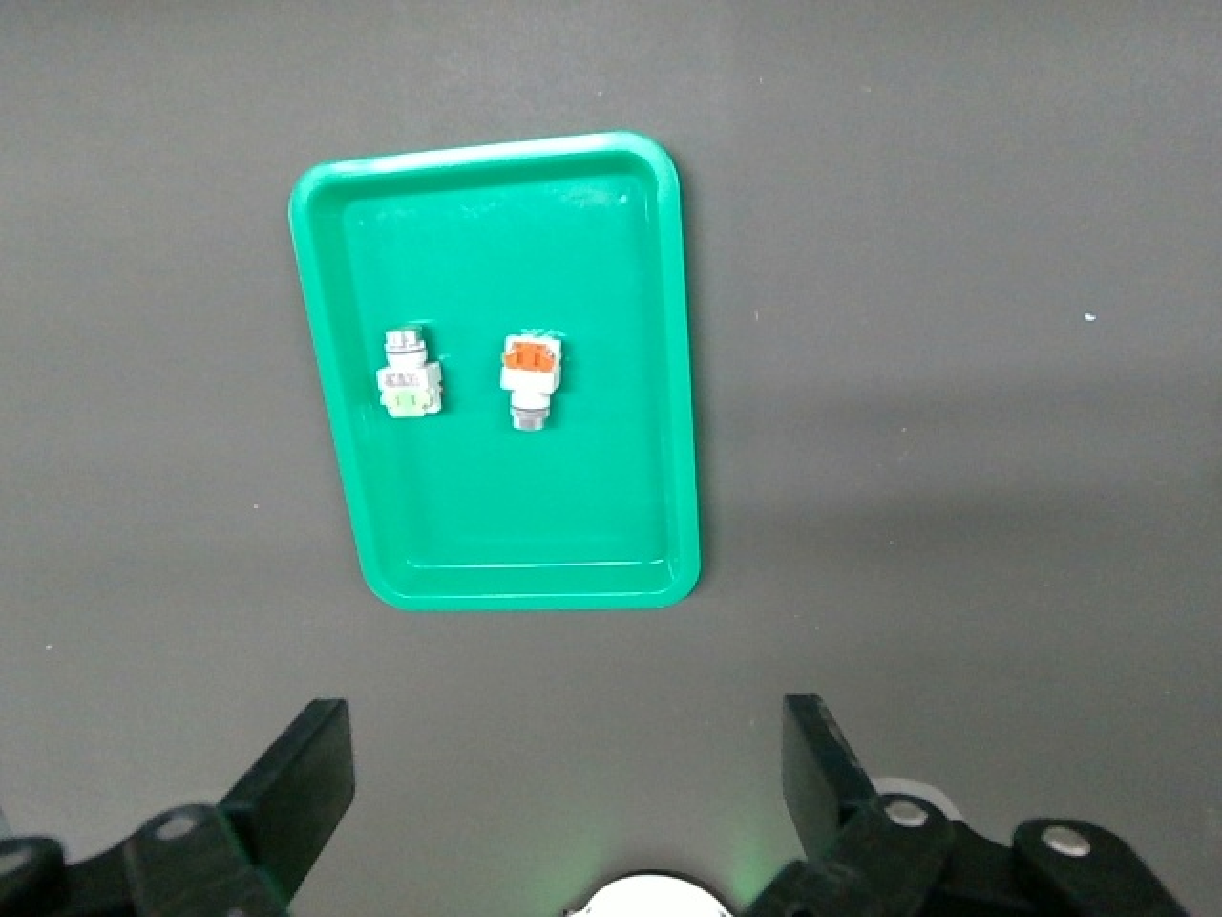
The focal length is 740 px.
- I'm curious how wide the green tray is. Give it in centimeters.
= 26.3
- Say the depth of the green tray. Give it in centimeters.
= 51.8
